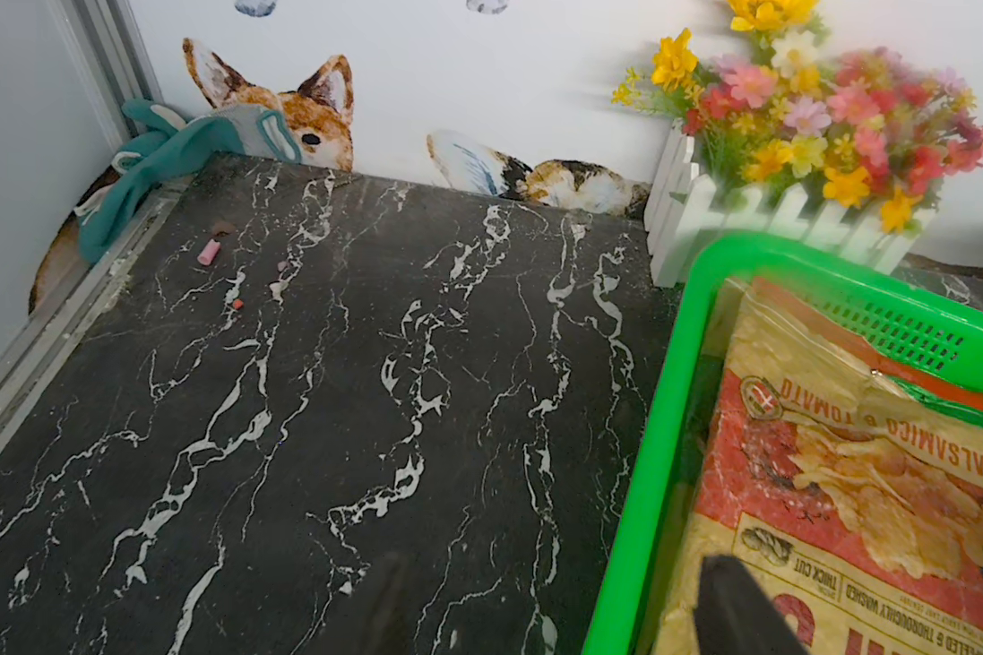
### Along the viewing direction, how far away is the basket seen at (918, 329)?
Roughly 43.6 cm.

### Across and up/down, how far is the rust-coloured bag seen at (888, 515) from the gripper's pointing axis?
Right: 17.7 cm / down: 18.0 cm.

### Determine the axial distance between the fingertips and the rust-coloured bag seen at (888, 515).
Roughly 16.6 cm.

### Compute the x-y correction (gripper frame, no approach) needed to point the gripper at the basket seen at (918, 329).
Right: 25.8 cm / down: 15.8 cm.

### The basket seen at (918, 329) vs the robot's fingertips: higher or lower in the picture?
Higher.

